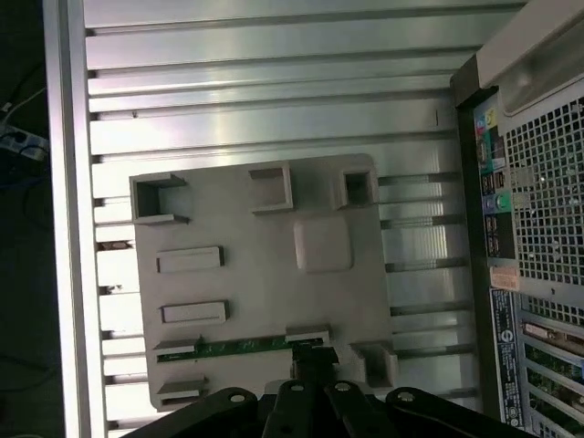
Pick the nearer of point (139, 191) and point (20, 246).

point (139, 191)

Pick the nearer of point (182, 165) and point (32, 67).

point (182, 165)

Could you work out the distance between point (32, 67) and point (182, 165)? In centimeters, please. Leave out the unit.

118.8

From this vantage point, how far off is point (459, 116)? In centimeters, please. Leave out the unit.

31.7

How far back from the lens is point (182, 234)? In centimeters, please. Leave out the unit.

31.8

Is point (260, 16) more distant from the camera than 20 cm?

yes

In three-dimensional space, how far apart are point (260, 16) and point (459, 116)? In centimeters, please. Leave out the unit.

20.3

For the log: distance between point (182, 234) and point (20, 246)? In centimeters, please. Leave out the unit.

110.3

